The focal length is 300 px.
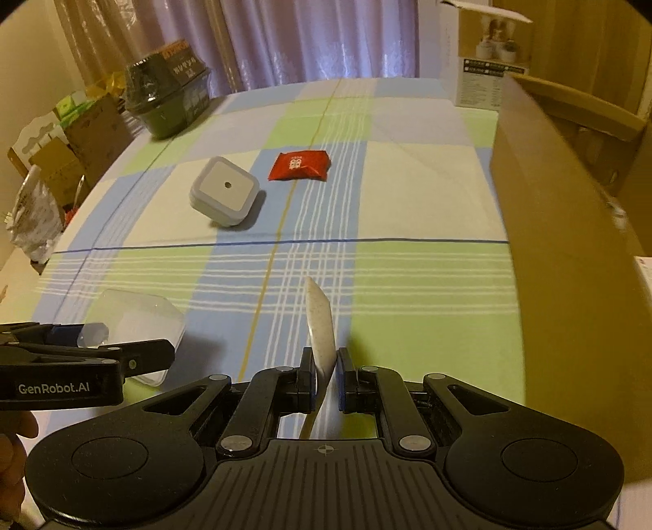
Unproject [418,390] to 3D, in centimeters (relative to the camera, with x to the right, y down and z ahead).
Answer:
(2.8, 3.2, 8.6)

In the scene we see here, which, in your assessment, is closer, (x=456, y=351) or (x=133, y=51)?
(x=456, y=351)

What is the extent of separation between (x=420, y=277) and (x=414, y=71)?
54.20 inches

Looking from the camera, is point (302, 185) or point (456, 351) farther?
point (302, 185)

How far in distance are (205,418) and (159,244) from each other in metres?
0.307

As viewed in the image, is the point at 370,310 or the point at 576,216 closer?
the point at 576,216

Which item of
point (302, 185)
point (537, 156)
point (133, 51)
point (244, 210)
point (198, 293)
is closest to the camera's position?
point (537, 156)

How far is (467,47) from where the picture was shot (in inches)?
12.79

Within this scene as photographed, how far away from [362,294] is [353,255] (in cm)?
4.1

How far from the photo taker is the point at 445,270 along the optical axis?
0.800 feet

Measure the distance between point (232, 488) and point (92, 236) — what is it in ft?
1.531

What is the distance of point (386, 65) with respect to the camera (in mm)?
1140

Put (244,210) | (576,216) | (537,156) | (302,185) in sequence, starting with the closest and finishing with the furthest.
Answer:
(576,216), (537,156), (244,210), (302,185)

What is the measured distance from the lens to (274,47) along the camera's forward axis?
1094 millimetres

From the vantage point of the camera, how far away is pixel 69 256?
0.344 m

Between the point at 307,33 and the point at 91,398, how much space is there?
5.014ft

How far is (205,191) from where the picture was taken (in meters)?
0.274

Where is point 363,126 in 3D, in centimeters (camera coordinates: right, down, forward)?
(5.7, -22.3, 39.7)

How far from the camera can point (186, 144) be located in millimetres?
456

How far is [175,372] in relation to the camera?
0.223m

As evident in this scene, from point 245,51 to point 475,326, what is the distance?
4.901 ft

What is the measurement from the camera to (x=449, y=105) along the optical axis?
0.420m

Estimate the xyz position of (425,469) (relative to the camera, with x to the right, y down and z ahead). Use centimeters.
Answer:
(1.9, 3.6, 4.9)
